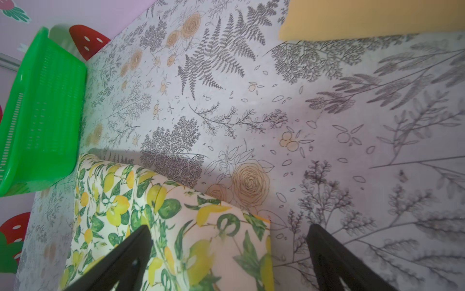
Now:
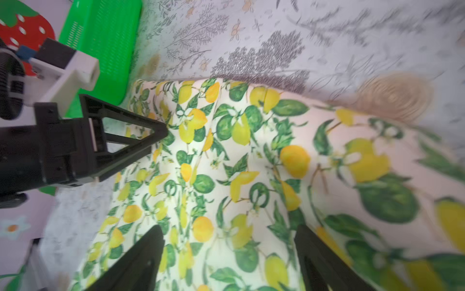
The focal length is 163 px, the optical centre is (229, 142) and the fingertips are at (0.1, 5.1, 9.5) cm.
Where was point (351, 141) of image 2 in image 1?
[194, 244]
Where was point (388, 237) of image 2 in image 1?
out of view
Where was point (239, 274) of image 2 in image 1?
out of view
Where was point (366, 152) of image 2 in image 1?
[201, 255]
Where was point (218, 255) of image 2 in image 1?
out of view
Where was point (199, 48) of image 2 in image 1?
[132, 122]
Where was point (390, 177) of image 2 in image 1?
[206, 280]
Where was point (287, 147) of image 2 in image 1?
[166, 247]
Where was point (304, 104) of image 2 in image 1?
[179, 204]
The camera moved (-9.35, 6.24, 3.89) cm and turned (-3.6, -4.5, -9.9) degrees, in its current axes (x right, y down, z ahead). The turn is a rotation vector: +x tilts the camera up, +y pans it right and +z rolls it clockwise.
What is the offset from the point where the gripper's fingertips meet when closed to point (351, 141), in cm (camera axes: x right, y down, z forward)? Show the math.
In image 1: (194, 244)
Lens distortion: small
Without the rotation = (194, 244) rotated by (3.6, 4.5, 9.9) degrees = (193, 223)
Shift in x = 193 − 351 = -158 px
Pixels from centre = 193 − 229 = -36 px
Depth = (focal length × move right − pixels from centre × move ahead) ÷ shift = (163 × (-9.35) − (-36) × 3.89) ÷ (-158) = (-1524.05 − (-140.04)) ÷ (-158) = -1384.01 ÷ (-158) = 8.8 cm
Right of the camera = (x − centre x) × depth ÷ focal length = (351 − 229) × 8.8 ÷ 163 = 6.6 cm
Down from the camera = (y − centre y) × depth ÷ focal length = (141 − 142) × 8.8 ÷ 163 = -0.1 cm
Offset = (right, down, depth) − fingertips = (6.6, -0.1, 8.8) − (0.1, 5.1, 9.5) = (6.5, -5.2, -0.7) cm
If I closed now, would that point be between the fingertips? no
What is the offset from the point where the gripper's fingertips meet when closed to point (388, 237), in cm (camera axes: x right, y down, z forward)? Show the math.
In image 1: out of view, so can't triangulate
Estimated depth ≈ 7.6 cm
Right of the camera ≈ 7.4 cm
Down from the camera ≈ 4.1 cm
Offset = (right, down, depth) − fingertips = (7.4, 4.1, 7.6) − (0.1, 5.1, 9.5) = (7.3, -1.0, -1.9) cm
If I closed now, would that point be between the fingertips? no
